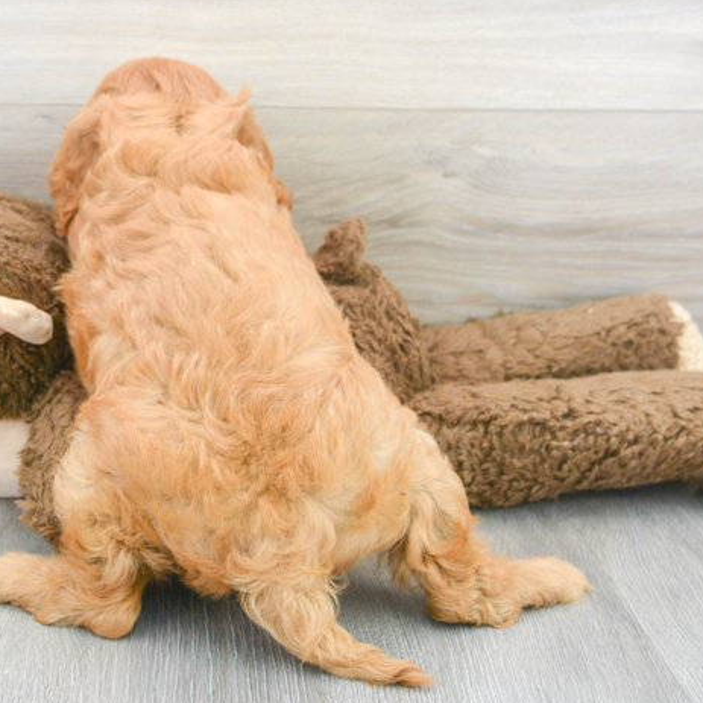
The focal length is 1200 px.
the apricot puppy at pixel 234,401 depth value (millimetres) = 524
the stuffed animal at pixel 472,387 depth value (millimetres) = 684
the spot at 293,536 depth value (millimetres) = 515
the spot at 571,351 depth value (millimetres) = 723
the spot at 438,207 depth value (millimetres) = 756
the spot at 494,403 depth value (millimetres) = 663
